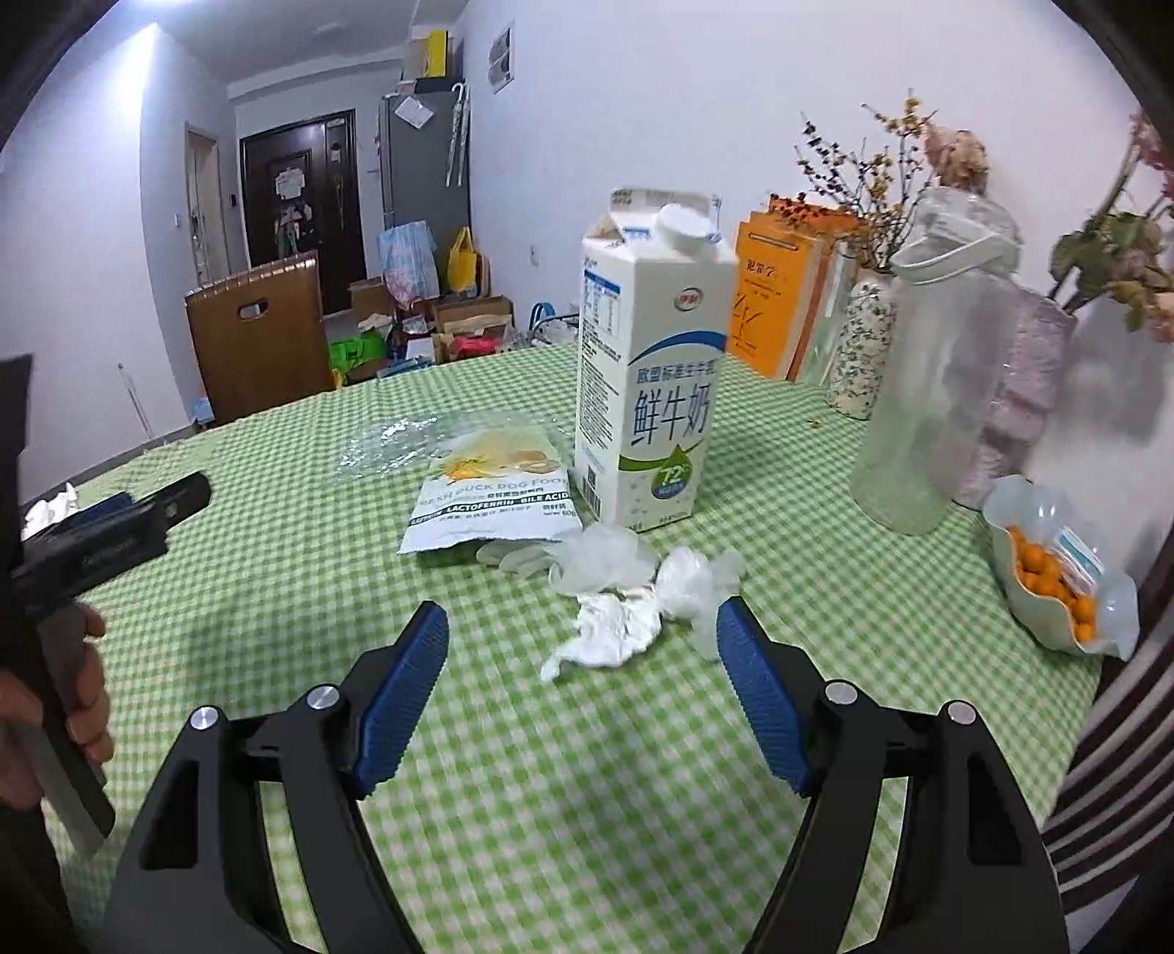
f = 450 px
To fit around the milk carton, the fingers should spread 9 cm.
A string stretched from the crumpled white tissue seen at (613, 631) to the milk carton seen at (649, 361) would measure 15 cm.
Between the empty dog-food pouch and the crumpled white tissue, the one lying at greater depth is the empty dog-food pouch.
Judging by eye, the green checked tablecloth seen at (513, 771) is 19 cm from the camera.
